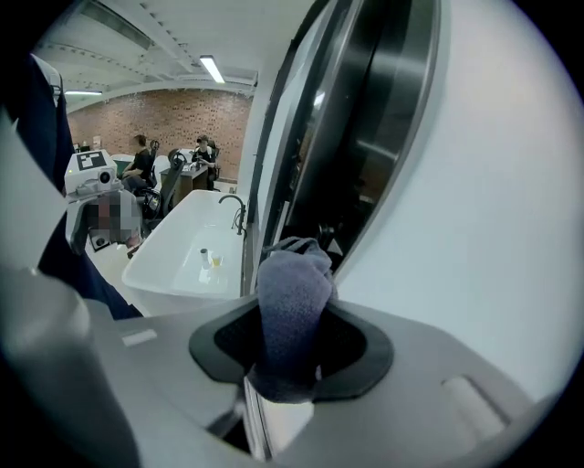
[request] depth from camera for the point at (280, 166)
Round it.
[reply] roughly 18 cm
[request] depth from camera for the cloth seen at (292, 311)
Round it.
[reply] roughly 7 cm
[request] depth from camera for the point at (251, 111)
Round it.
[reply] roughly 188 cm
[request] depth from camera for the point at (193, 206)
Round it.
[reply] roughly 142 cm
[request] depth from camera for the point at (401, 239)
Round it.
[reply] roughly 8 cm
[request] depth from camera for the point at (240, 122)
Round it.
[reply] roughly 277 cm
